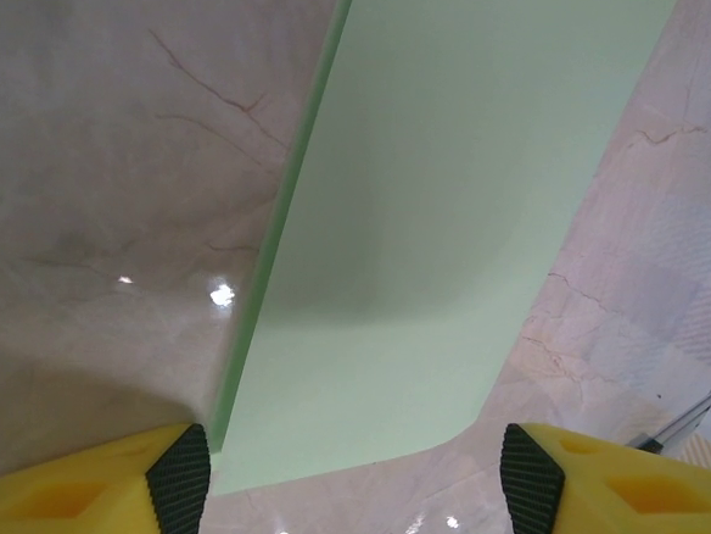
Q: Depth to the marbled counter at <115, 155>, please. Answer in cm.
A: 6.2
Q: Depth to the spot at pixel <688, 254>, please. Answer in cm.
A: 23.7
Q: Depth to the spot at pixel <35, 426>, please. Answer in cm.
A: 7.2
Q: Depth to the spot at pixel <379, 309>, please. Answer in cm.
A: 10.9
